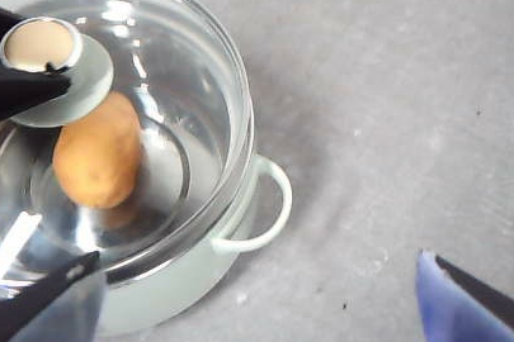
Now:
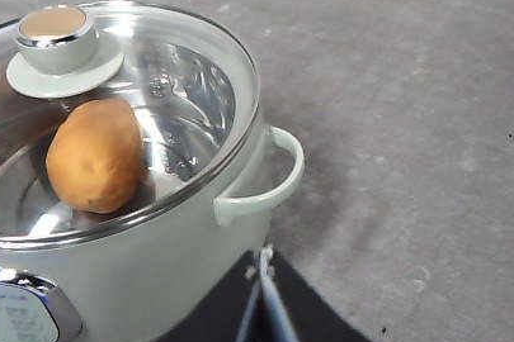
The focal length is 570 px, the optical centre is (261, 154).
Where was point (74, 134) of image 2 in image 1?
[79, 142]
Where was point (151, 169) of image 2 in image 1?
[147, 152]
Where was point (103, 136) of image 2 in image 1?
[106, 145]
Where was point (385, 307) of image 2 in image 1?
[347, 285]
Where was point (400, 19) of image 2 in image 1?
out of view
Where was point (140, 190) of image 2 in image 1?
[138, 180]
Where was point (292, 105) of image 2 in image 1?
[279, 62]
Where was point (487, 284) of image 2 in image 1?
hidden
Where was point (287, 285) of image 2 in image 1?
on the gripper
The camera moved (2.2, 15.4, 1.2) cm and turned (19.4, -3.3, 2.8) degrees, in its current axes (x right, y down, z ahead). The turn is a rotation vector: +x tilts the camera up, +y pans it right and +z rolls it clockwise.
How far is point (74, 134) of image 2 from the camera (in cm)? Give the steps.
Same point in image 1: (79, 142)
Lens distortion: small
Corrected for the turn = (79, 142) rotated by (-19.4, 3.3, -2.8) degrees = (110, 349)
Shift in y = 349 - 134 = 215 px
Pixels from centre = 349 - 154 = 195 px
Depth = (focal length · move down - pixels from centre · move ahead) / shift = (570 · 15.4 - 195 · 1.2) / 215 = (8778 - 234) / 215 = 8544 / 215 = 39.7 cm
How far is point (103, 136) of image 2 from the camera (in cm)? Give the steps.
Same point in image 1: (106, 145)
Lens distortion: small
Corrected for the turn = (106, 145) rotated by (-19.4, 3.3, -2.8) degrees = (138, 351)
Shift in y = 351 - 136 = 215 px
Pixels from centre = 351 - 154 = 197 px
Depth = (focal length · move down - pixels from centre · move ahead) / shift = (570 · 15.4 - 197 · 1.2) / 215 = (8778 - 236.4) / 215 = 8541.6 / 215 = 39.7 cm
